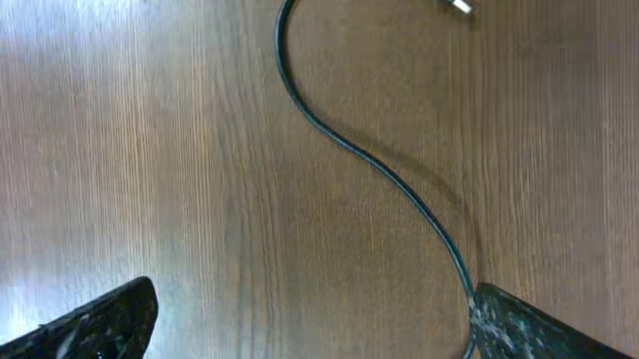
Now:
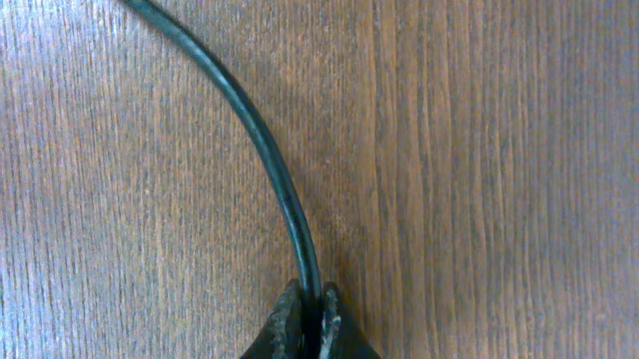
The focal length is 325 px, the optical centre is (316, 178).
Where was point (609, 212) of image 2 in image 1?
[578, 210]
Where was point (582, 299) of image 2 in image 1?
[564, 253]
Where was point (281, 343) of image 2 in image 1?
on the gripper
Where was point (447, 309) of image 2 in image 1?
[495, 256]
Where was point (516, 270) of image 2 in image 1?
[529, 238]
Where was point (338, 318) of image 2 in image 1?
on the gripper
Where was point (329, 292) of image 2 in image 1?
on the gripper
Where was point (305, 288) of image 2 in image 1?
on the gripper
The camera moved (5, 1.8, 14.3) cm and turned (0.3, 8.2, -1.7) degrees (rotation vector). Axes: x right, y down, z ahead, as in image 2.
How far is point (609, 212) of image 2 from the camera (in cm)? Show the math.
In image 1: (578, 210)
Lens distortion: small
Without the rotation = (578, 210) rotated by (-0.3, -8.2, 1.7) degrees = (508, 215)
Parallax in x = 508 - 609 = -101 px
Pixels from centre = 508 - 316 = 192 px
Depth = (focal length × move right - pixels from centre × move ahead) / parallax = (325 × 5 - 192 × 14.3) / (-101) = (1625 - 2745.6) / (-101) = -1120.6 / (-101) = 11.1 cm
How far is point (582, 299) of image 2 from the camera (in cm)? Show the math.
In image 1: (564, 253)
Lens distortion: small
Without the rotation = (564, 253) rotated by (-0.3, -8.2, 1.7) degrees = (495, 254)
Parallax in x = 495 - 582 = -87 px
Pixels from centre = 495 - 316 = 179 px
Depth = (focal length × move right - pixels from centre × move ahead) / parallax = (325 × 5 - 179 × 14.3) / (-87) = (1625 - 2559.7) / (-87) = -934.7 / (-87) = 10.7 cm
